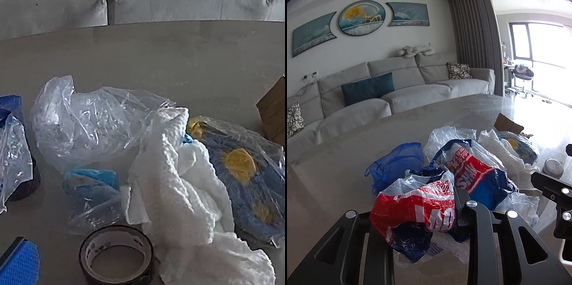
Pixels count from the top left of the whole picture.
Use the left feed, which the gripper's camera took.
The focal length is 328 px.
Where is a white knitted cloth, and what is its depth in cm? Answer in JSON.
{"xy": [199, 226], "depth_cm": 19.2}
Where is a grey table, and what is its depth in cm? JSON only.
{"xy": [225, 55], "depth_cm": 53.3}
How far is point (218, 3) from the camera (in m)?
1.274
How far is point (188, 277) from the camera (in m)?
0.192
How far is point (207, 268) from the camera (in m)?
0.191
